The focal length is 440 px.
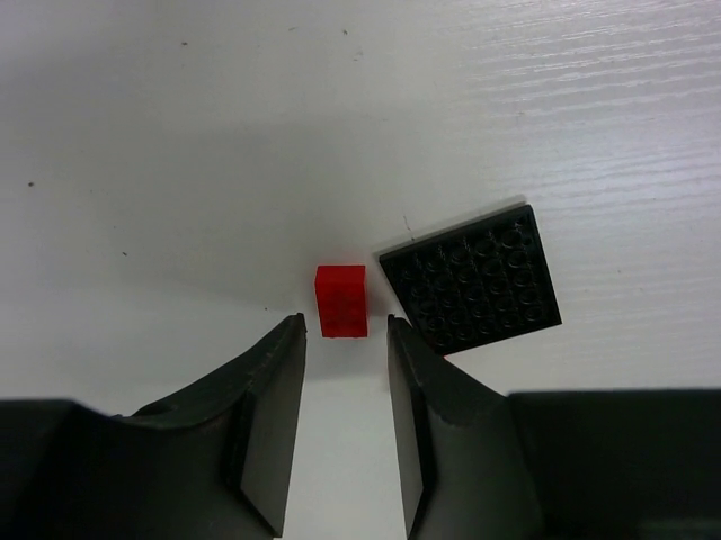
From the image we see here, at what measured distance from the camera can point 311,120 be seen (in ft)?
0.384

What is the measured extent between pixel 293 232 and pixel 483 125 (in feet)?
0.208

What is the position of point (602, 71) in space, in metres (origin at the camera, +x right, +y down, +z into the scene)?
(0.058, -0.048, 0.106)

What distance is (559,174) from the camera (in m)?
0.122

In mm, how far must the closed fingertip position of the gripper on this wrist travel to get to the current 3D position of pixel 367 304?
11

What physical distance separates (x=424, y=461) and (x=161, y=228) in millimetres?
111

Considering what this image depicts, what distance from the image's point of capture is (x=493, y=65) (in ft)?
0.351

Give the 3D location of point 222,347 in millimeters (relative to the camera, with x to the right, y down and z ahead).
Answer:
(-55, 29, 169)

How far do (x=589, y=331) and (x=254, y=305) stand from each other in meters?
0.119

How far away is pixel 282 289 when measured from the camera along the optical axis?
151mm

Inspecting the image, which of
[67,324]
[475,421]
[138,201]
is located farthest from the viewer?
[67,324]

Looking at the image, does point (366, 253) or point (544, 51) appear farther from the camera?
point (366, 253)

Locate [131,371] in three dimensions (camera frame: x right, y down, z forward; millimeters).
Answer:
(-96, 42, 180)

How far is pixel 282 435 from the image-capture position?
0.112 m

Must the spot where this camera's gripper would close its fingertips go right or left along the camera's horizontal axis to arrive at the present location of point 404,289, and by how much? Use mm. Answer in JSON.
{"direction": "right", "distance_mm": 20}

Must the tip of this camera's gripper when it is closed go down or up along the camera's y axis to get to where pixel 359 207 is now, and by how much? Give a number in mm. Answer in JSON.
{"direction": "up", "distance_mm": 37}

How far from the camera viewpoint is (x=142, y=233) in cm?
14.1

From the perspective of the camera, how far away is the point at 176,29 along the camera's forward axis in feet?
0.348

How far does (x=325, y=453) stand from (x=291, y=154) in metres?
0.146

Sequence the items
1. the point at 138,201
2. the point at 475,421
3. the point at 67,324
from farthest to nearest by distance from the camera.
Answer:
the point at 67,324, the point at 138,201, the point at 475,421

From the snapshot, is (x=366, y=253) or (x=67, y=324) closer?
(x=366, y=253)

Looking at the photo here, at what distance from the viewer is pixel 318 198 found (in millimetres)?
130

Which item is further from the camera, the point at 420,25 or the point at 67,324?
the point at 67,324

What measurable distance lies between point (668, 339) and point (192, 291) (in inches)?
6.64

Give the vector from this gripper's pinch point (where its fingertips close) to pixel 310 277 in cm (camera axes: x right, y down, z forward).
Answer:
(-1.1, -1.6, -0.2)

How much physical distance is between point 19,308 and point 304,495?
0.517ft

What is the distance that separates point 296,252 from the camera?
0.465 feet
